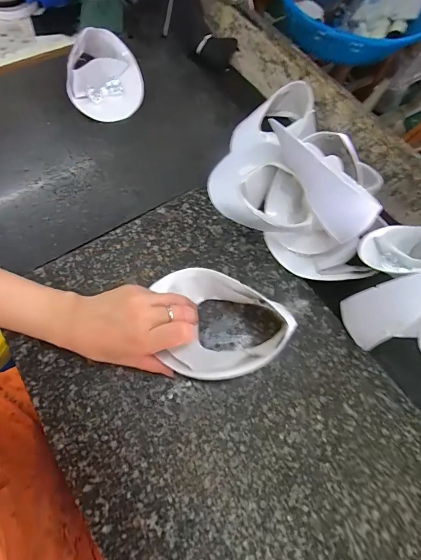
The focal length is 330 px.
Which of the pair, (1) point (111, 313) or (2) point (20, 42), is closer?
(1) point (111, 313)

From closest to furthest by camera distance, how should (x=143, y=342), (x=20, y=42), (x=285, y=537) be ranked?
1. (x=143, y=342)
2. (x=285, y=537)
3. (x=20, y=42)

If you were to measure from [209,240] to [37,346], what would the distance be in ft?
0.816

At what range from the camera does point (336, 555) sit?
0.352 m

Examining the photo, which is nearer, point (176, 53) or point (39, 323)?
point (39, 323)

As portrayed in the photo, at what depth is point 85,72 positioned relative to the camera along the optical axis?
1.660ft

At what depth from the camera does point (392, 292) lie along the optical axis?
1.204ft

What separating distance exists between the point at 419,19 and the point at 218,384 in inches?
49.65

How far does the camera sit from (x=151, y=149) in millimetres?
494

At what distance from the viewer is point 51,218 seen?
0.436 metres

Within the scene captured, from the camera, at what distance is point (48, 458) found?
1.407 ft

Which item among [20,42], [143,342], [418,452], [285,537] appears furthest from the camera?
[20,42]

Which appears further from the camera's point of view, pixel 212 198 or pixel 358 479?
pixel 212 198

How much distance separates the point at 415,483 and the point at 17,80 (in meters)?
0.787

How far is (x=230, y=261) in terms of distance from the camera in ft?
1.463

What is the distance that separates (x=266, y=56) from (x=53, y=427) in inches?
24.01

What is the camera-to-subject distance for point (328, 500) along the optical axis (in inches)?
14.49

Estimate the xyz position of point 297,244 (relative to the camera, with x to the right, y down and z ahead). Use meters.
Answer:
(0.117, -0.051, 0.464)

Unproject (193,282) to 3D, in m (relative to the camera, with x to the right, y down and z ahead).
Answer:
(-0.022, 0.001, 0.411)

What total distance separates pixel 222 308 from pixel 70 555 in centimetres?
32.1

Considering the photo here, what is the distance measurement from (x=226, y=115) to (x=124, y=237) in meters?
0.281

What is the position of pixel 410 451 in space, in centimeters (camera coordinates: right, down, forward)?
(21.2, 18.2, 39.7)

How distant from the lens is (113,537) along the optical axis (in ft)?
1.071
